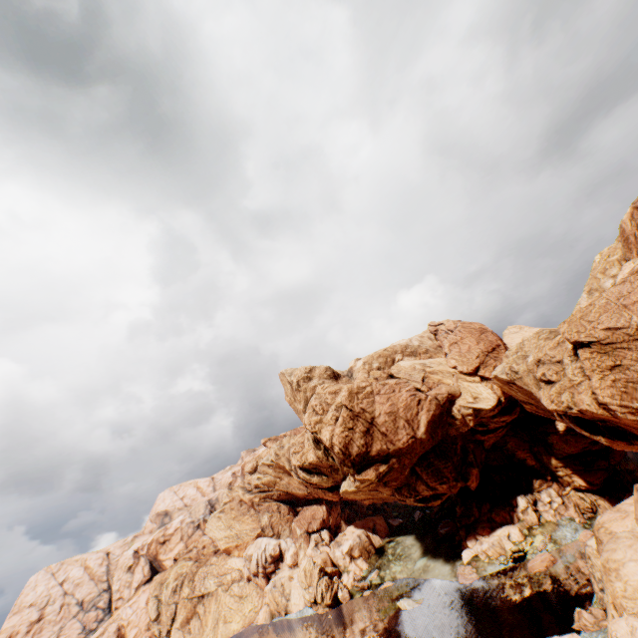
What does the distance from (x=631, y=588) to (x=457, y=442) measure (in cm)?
3316

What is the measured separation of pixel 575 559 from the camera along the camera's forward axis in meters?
43.2

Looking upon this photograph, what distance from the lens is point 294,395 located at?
6950 cm

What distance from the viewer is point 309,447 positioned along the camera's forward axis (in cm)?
7256

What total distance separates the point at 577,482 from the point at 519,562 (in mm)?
18309

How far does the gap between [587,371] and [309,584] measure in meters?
63.0

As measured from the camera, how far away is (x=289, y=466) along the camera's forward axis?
7750 cm

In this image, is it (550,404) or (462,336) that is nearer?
(550,404)

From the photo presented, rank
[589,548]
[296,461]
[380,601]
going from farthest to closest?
[296,461] → [380,601] → [589,548]

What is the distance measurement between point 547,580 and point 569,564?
15.0ft

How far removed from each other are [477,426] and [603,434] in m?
25.5

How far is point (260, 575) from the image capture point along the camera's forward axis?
74875mm

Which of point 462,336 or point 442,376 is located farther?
point 462,336

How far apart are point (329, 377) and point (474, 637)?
40672 millimetres

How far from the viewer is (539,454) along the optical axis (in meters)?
59.7

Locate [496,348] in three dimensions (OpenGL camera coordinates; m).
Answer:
(33.49, -5.53, -60.03)

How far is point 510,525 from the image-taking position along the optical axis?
54.0 m

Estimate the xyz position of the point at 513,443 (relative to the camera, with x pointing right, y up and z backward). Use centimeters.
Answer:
(3803, -2422, -6225)

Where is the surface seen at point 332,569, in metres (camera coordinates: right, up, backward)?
(2.78, -51.82, -65.94)

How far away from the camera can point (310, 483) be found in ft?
243

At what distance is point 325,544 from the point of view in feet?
237

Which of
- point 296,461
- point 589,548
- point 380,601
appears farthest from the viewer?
point 296,461
